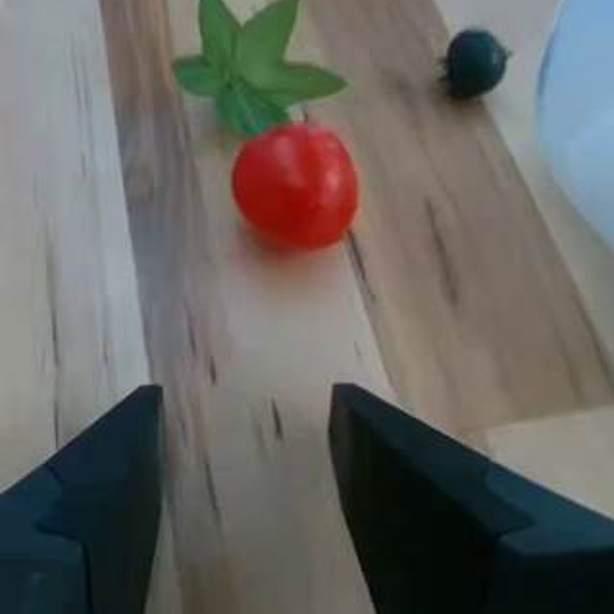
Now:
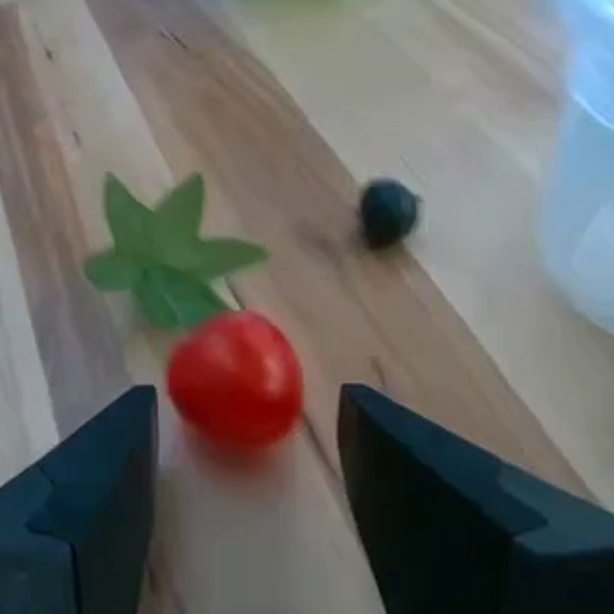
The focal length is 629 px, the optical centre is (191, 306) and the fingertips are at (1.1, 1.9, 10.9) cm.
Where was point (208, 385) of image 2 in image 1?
[269, 186]
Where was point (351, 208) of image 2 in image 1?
[436, 55]
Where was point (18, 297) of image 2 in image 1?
[106, 93]
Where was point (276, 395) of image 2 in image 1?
[329, 207]
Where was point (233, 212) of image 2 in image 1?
[320, 43]
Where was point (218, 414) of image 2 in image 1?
[274, 214]
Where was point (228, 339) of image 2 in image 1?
[294, 148]
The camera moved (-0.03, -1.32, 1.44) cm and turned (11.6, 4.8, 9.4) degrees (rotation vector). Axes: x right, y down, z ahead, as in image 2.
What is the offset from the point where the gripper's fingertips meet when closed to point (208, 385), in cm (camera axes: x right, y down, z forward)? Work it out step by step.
In image 1: (269, 186)
Lens distortion: small
With the camera's turn undone = (269, 186) rotated by (-11.6, -4.8, -9.4) degrees = (205, 308)
Parallax in y = 308 − 385 = -77 px
Pixels from centre = 308 − 306 = 2 px
Depth = (focal length × move down − pixels from centre × move ahead) ÷ parallax = (629 × (-1.32) − 2 × 1.44) ÷ (-77) = (-830.28 − 2.88) ÷ (-77) = -833.16 ÷ (-77) = 10.8 cm
Right of the camera = (x − centre x) × depth ÷ focal length = (208 − 191) × 10.8 ÷ 629 = 0.3 cm
Down from the camera = (y − centre y) × depth ÷ focal length = (385 − 306) × 10.8 ÷ 629 = 1.4 cm
Offset = (right, down, depth) − fingertips = (0.3, 1.4, 10.8) − (1.1, 1.9, 10.9) = (-0.8, -0.5, -0.1) cm
If I closed now, would that point be between the fingertips? yes
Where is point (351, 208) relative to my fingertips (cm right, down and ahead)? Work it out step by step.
In image 1: (436, 55)
Lens distortion: small
With the camera's turn undone = (436, 55) rotated by (-11.6, -4.8, -9.4) degrees = (334, 169)
Parallax in y = 169 − 208 = -39 px
Pixels from centre = 169 − 306 = -137 px
Depth = (focal length × move down − pixels from centre × move ahead) ÷ parallax = (629 × (-1.32) − (-137) × 1.44) ÷ (-39) = (-830.28 − (-197.28)) ÷ (-39) = -633 ÷ (-39) = 16.2 cm
Right of the camera = (x − centre x) × depth ÷ focal length = (351 − 191) × 16.2 ÷ 629 = 4.1 cm
Down from the camera = (y − centre y) × depth ÷ focal length = (208 − 306) × 16.2 ÷ 629 = -2.5 cm
Offset = (right, down, depth) − fingertips = (4.1, -2.5, 16.2) − (1.1, 1.9, 10.9) = (3.0, -4.4, 5.3) cm
If I closed now, would that point be between the fingertips? no
